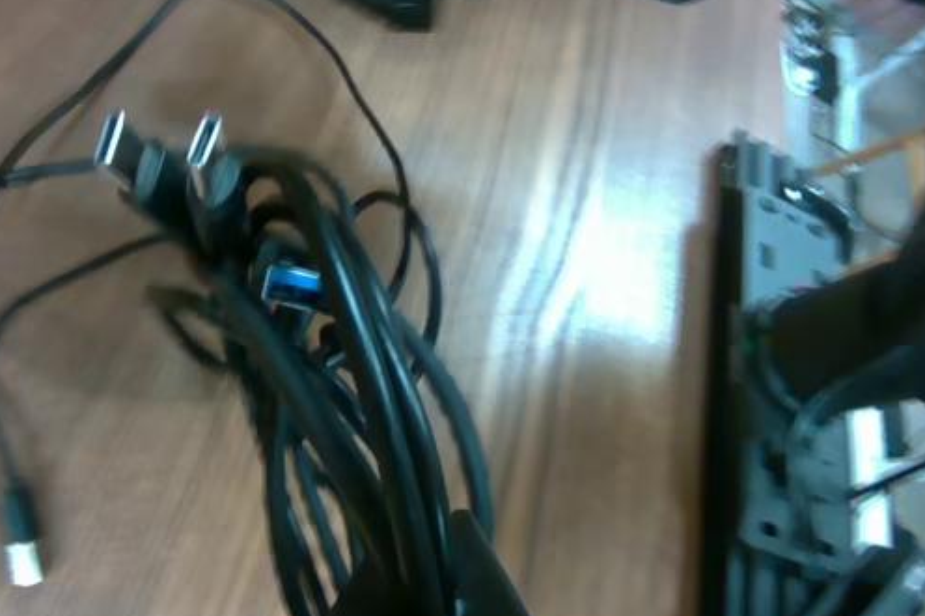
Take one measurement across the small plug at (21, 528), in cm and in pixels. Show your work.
Real size ≈ 3.2 cm
Edge pixels: (17, 484), (26, 584)
Size in the image = sqrt((26 - 17)^2 + (584 - 484)^2) = 100 px
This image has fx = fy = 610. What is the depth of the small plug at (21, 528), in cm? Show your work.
Distance = focal length * real size / size in the image = 610 * 3.2 / 100 = 19.5 cm
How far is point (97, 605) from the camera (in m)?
0.194
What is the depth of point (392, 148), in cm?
29.2
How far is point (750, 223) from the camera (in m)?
0.335
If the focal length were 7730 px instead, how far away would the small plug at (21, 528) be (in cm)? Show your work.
Distance = focal length * real size / size in the image = 7730 * 3.2 / 100 = 247.4 cm
